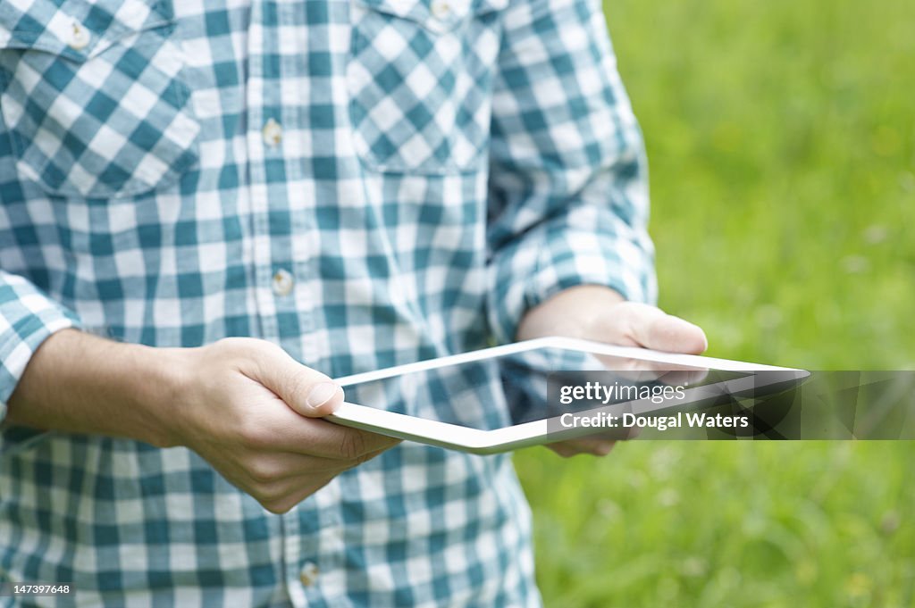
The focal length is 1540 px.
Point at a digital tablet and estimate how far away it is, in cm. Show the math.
Position in the image: (549, 392)
Opposite edges: (327, 418), (806, 374)
Span in the image = sqrt((806 - 327)**2 + (418 - 374)**2) = 481 px
True span ~ 27.5 cm
Depth = focal length * true span / span in the image = 1540 * 27.5 / 481 = 88.0 cm
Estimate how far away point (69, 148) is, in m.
0.96
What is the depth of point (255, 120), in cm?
97.1
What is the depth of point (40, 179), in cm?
96.4
